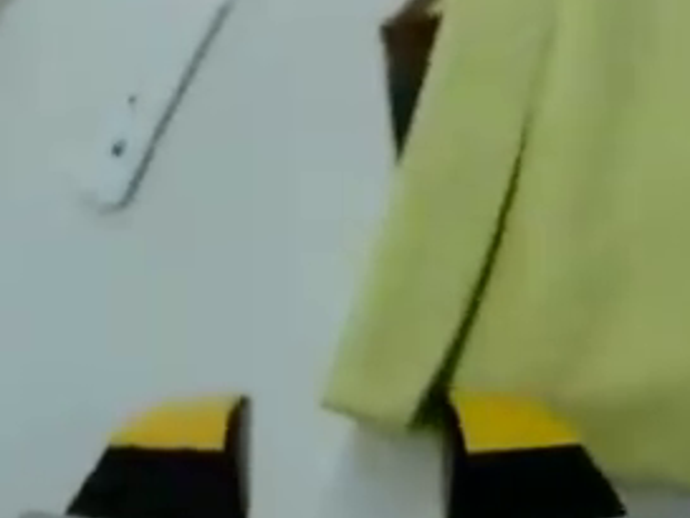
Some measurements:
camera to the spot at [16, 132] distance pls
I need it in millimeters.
~378mm
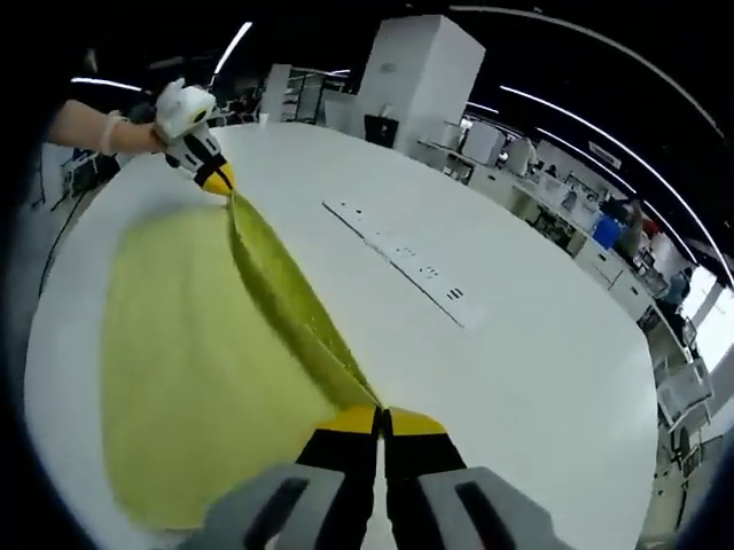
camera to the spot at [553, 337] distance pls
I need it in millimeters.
~259mm
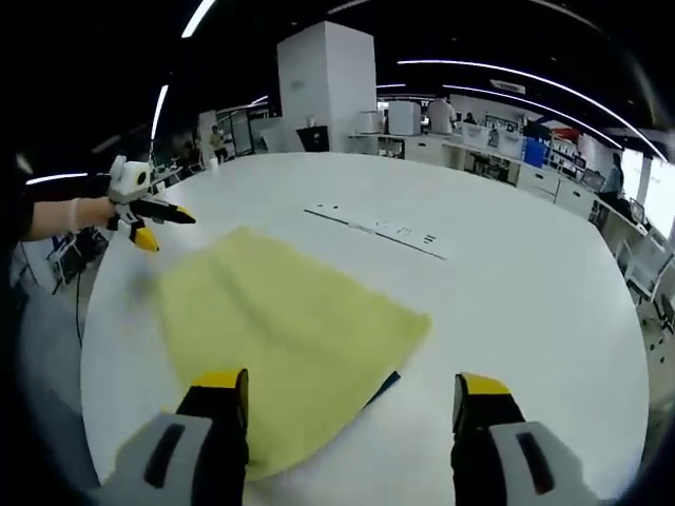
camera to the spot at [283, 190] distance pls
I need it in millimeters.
~576mm
